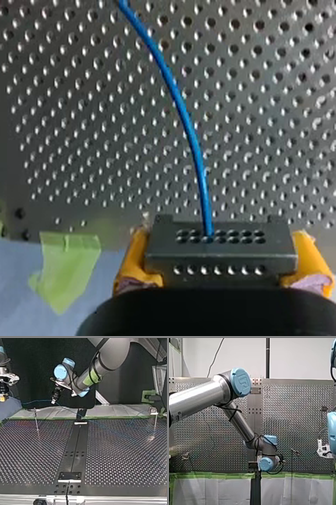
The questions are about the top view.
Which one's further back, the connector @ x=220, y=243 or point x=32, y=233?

Between point x=32, y=233 and the connector @ x=220, y=243, the one that lies farther from the camera is point x=32, y=233.

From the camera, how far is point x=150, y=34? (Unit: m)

Along the camera's viewing axis, point x=150, y=34 is 0.367 metres out.

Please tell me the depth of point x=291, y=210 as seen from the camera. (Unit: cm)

Point x=291, y=210 lies at roughly 42.3 centimetres from the camera.

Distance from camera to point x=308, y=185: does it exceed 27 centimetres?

yes

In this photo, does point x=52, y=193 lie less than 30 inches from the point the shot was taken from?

yes

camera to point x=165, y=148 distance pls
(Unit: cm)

The camera sees point x=165, y=148 at a depth of 42.1 centimetres.

